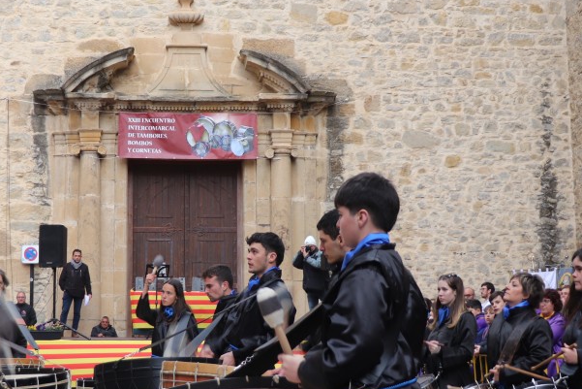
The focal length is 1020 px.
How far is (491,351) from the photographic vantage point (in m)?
7.37

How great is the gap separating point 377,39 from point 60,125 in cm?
533

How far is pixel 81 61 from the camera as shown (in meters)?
16.2

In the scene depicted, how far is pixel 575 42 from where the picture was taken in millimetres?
16906

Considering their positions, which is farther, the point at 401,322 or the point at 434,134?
the point at 434,134

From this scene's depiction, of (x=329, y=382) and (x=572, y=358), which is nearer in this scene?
(x=329, y=382)

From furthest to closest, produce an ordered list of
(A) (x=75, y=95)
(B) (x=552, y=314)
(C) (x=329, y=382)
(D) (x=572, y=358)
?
(A) (x=75, y=95) → (B) (x=552, y=314) → (D) (x=572, y=358) → (C) (x=329, y=382)

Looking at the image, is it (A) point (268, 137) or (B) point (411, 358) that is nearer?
(B) point (411, 358)

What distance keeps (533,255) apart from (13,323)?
1063cm

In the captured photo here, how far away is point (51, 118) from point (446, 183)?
6.44 m

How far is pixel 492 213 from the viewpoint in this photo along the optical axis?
1684cm

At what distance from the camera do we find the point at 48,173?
15.9 meters

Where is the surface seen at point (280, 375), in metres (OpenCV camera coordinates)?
(-0.04, 0.74, 4.14)

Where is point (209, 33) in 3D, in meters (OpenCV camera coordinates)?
(-1.32, -2.61, 16.56)

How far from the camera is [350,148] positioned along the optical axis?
54.4 feet

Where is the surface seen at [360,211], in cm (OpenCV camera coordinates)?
(28, 7, 415)

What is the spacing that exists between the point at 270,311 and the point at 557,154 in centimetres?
1410

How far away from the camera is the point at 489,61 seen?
1711 cm

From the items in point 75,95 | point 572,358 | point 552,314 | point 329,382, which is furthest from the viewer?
point 75,95

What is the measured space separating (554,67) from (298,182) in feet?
15.3

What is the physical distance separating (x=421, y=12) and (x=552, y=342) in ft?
36.2

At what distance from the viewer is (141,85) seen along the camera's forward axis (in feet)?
53.5

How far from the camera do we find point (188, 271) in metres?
16.5
